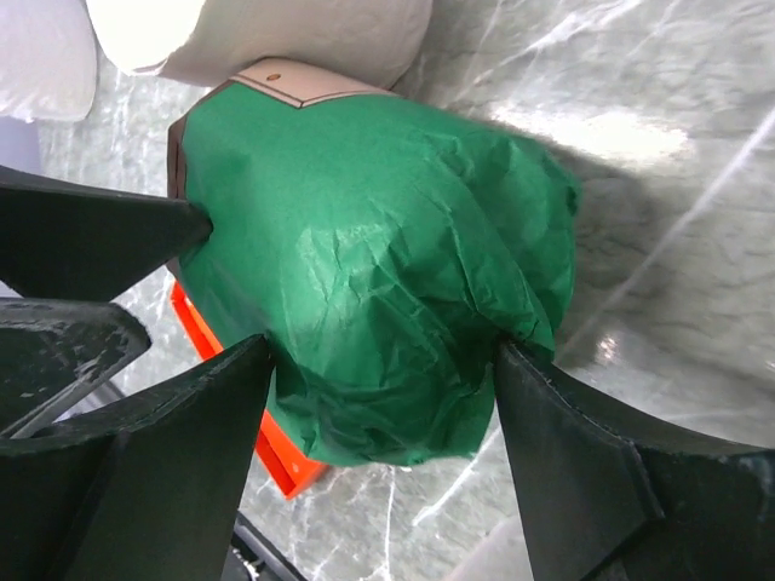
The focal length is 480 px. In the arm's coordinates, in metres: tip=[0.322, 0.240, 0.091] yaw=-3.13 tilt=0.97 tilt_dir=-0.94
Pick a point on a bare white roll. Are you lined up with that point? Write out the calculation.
Bare white roll: at (189, 41)
Spot straight below the gripper: (379, 346)
Gap right in the image ≈ -0.058 m
Gap up in the image ≈ 0.097 m
Image right, in the arm's axes = (cos(yaw), sin(yaw)) = (cos(-3.13), sin(-3.13)) = (-1.000, -0.012)
Image up, in the arm's axes = (-sin(yaw), cos(yaw)) = (0.012, -1.000)
Move = gap right × image right + gap up × image up = -0.058 × (-1.000, -0.012) + 0.097 × (0.012, -1.000) = (0.059, -0.096) m
New position = tip + move = (0.322, 0.240) + (0.059, -0.096) = (0.381, 0.144) m
Length of the move = √(0.059² + (-0.096)²) = 0.113 m
Lined up (within 0.02 m)? 0.113 ≥ 0.02, so no
